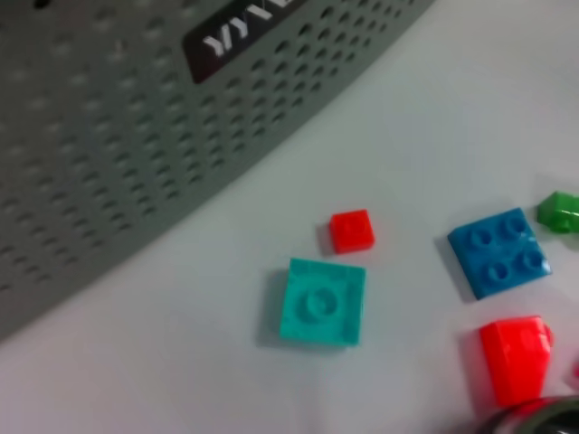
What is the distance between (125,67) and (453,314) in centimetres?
16.7

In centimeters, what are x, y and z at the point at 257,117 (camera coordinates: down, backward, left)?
(-3.8, -20.3, 1.0)

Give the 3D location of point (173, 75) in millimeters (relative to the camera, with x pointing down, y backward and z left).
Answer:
(-39, -147, 29)

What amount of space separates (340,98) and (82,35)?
0.169m

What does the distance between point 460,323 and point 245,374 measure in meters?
0.092

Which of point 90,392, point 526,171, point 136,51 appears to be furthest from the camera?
point 526,171

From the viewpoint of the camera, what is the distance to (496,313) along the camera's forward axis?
0.234 meters

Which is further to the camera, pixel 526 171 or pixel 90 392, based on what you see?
pixel 526 171

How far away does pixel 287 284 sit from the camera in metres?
0.224

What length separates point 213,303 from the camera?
23.0 centimetres

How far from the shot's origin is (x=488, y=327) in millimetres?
223

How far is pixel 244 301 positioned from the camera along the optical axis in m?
0.231

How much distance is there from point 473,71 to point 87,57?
21.2cm

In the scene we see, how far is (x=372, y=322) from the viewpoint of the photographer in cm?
23.0

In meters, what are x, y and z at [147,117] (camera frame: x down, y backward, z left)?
(-0.029, -0.154, 0.038)

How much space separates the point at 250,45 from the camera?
0.162m

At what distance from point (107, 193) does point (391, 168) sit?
13.6 cm

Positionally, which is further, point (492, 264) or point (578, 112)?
point (578, 112)

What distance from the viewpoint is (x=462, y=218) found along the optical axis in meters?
0.249

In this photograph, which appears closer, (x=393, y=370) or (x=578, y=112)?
(x=393, y=370)

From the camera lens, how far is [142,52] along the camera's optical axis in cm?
13.3

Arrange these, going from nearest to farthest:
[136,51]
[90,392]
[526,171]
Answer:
1. [136,51]
2. [90,392]
3. [526,171]

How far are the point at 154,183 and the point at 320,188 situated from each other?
0.292 feet
